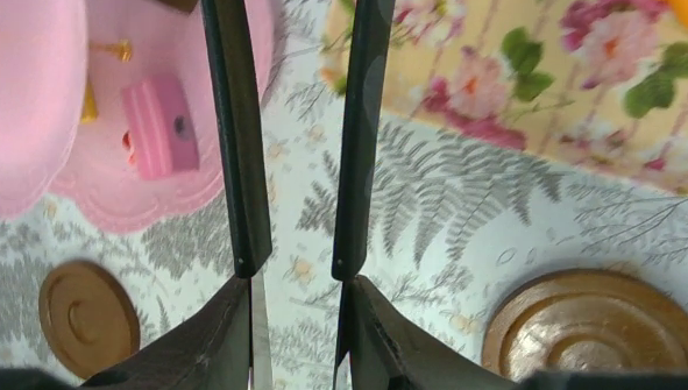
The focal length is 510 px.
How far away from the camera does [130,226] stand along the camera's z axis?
361 millimetres

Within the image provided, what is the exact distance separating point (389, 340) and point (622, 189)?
8.59 inches

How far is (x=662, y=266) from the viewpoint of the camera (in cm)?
26.2

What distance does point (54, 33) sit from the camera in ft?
0.796

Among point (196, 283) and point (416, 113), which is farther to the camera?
point (196, 283)

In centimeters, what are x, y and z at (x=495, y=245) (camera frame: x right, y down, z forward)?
(8.4, 2.9, 29.0)

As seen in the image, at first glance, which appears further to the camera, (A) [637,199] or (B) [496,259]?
(B) [496,259]

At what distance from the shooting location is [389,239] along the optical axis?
31.1cm

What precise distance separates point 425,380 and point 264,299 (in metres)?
0.289

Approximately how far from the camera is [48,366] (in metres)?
0.451

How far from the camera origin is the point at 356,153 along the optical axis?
0.115m

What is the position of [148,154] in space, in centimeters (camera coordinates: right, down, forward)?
(-13.1, -2.7, 32.9)

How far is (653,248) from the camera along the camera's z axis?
0.861 feet

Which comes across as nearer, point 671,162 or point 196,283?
point 671,162

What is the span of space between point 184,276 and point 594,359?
0.903 feet

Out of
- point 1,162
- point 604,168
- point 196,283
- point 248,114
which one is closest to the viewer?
point 248,114

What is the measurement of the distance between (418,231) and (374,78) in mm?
200

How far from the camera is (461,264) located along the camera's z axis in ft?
0.977

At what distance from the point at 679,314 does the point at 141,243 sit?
1.146 feet

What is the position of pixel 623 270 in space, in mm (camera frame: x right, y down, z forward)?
(143, 39, 268)

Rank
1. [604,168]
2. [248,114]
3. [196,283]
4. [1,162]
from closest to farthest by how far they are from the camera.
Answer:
[248,114] < [604,168] < [1,162] < [196,283]

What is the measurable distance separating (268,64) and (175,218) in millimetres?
136

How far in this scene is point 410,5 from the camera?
28.4 cm
